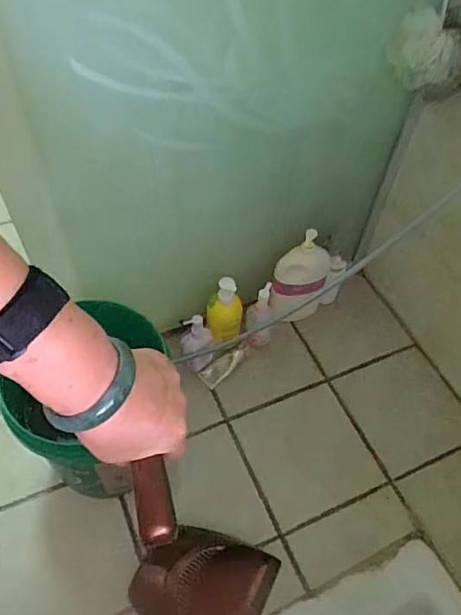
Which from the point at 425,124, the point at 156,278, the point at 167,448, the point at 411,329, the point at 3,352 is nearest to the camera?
the point at 3,352

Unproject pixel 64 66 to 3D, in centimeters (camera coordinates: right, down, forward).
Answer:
(-27.4, -39.9, 82.2)

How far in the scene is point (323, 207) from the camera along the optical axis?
4.212ft

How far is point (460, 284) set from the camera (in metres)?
1.371

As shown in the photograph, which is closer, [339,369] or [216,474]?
[216,474]

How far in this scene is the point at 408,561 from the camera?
110.4 cm

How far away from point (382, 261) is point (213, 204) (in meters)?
0.538

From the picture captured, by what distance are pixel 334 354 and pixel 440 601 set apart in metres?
0.625

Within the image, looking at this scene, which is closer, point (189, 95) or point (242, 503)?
point (189, 95)

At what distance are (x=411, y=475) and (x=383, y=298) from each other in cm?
50.0

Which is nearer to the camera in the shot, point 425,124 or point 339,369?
point 425,124

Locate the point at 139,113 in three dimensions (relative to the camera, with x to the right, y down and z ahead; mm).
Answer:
(-169, -360, 920)

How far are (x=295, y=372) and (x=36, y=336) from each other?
1134 mm

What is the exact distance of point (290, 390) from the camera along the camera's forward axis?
4.369 feet

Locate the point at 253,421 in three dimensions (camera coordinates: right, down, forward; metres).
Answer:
(0.059, 0.299, 1.285)

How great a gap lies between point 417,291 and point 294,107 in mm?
637

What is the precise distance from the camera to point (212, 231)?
3.991 feet

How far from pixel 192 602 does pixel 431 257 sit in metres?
1.043

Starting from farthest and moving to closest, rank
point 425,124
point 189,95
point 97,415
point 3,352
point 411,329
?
1. point 411,329
2. point 425,124
3. point 189,95
4. point 97,415
5. point 3,352

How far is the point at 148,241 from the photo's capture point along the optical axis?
3.918ft

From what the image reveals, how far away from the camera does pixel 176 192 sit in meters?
1.104

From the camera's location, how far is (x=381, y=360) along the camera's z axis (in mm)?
1421

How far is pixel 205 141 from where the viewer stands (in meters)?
1.031
